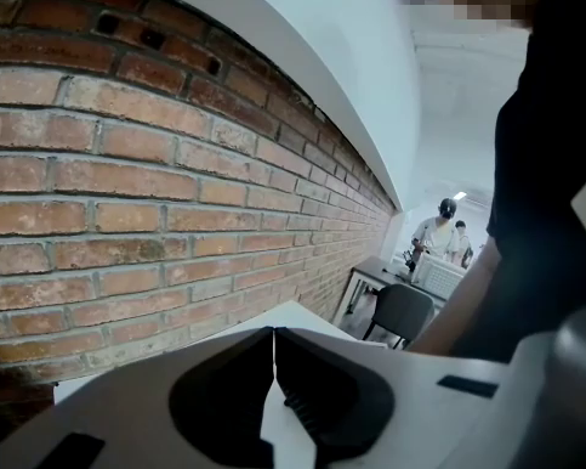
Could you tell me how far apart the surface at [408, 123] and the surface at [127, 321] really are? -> Approx. 184.5 cm.
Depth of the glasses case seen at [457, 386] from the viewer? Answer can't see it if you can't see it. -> can't see it
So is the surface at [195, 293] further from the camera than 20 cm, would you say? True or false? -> True.
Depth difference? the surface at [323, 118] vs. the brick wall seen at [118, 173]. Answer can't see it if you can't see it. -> Approx. 36.6 cm.
